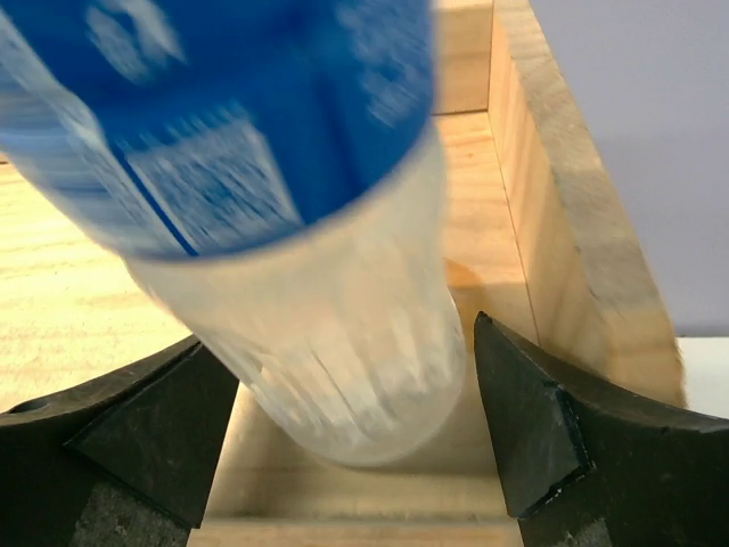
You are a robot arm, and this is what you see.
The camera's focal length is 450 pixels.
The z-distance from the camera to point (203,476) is 11.5 centimeters.
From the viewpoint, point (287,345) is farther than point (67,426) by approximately 2.5 centimeters.
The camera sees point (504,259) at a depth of 16.8 centimeters.
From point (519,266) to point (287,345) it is 10.4 centimeters.
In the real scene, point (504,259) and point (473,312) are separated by 2.6 centimeters, point to point.
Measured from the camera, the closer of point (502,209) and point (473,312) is point (473,312).
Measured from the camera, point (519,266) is 16.5 centimeters away.
